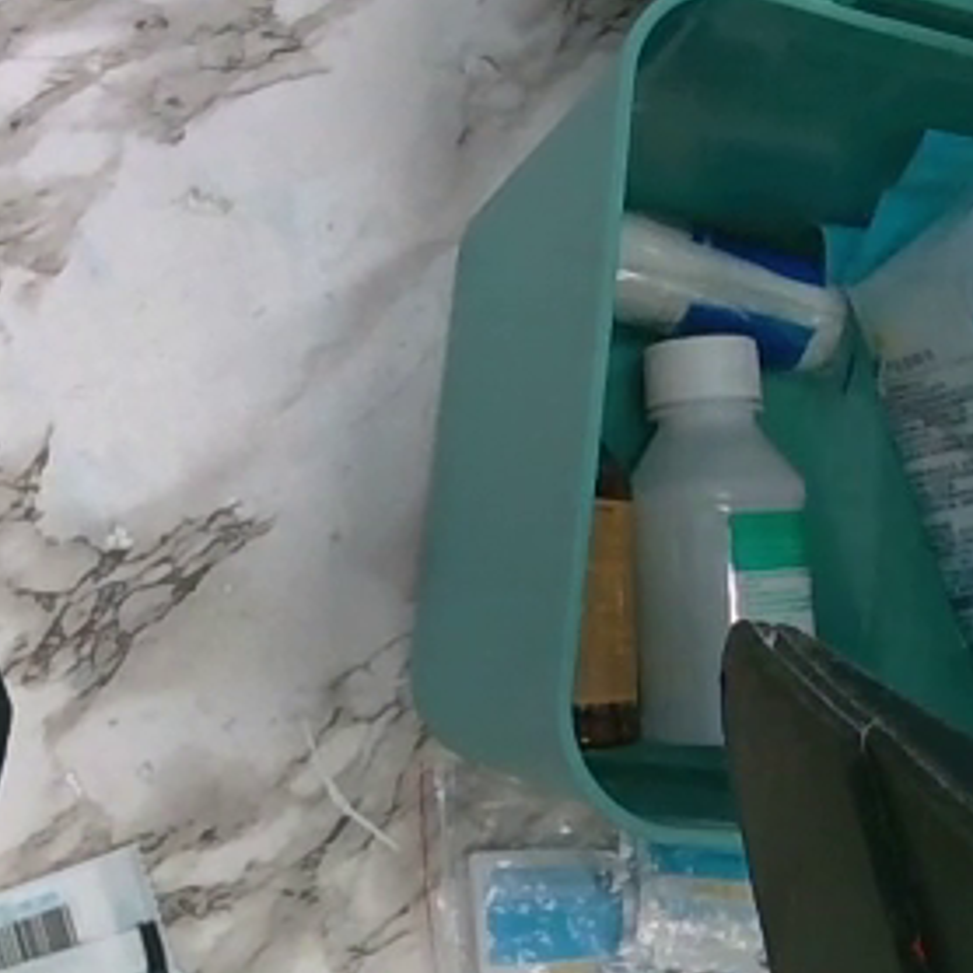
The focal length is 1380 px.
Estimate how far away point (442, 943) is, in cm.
34.4
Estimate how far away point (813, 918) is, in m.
0.12
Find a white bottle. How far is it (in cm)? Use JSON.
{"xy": [719, 498], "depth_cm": 32.6}
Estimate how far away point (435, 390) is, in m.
0.36
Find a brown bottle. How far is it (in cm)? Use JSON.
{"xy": [617, 701], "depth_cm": 31.9}
